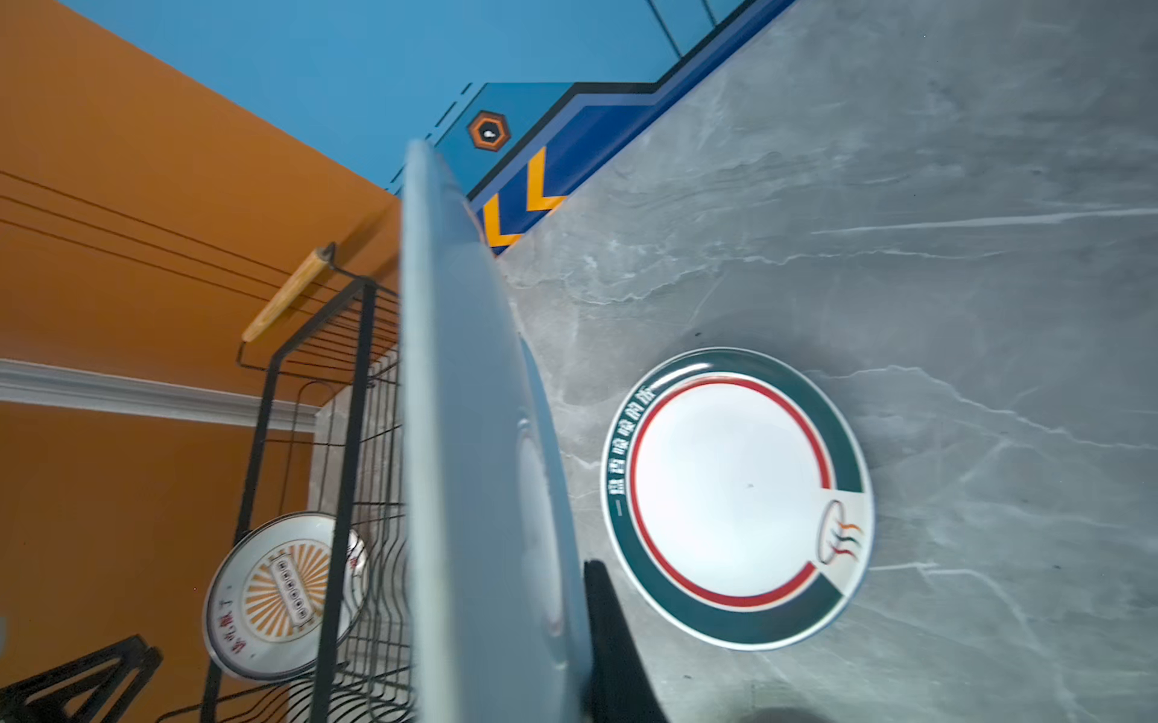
Centring the dish rack seen at (327, 438) horizontally in the photo means moving it to the right.
Carrying the white plate seen at (737, 490) to the dish rack seen at (327, 438) means a horizontal move to the left in the frame.
Pushing the white plate seen at (737, 490) to the dish rack seen at (327, 438) moves it, in depth from the camera, farther
